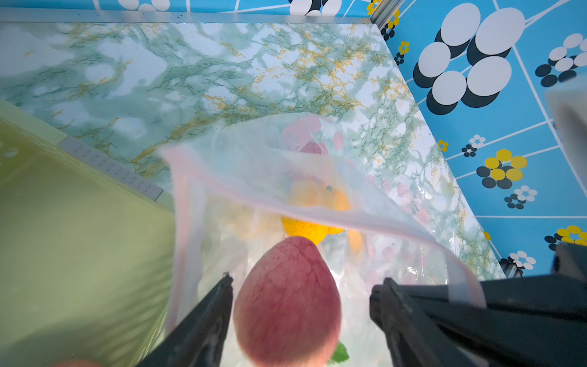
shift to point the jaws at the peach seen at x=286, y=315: 8 millimeters to the left / 16 millimeters down.
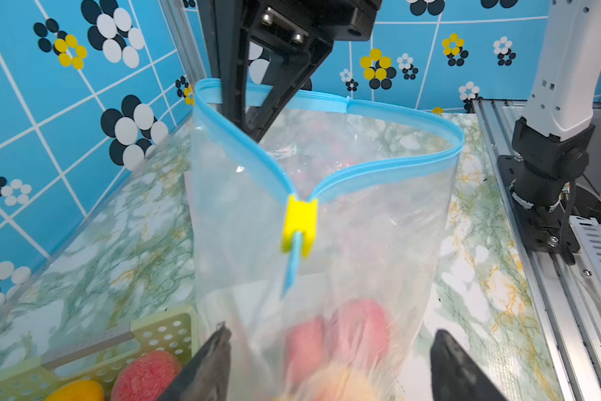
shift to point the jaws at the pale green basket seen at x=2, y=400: 315 millimeters to the left / 236 millimeters down.
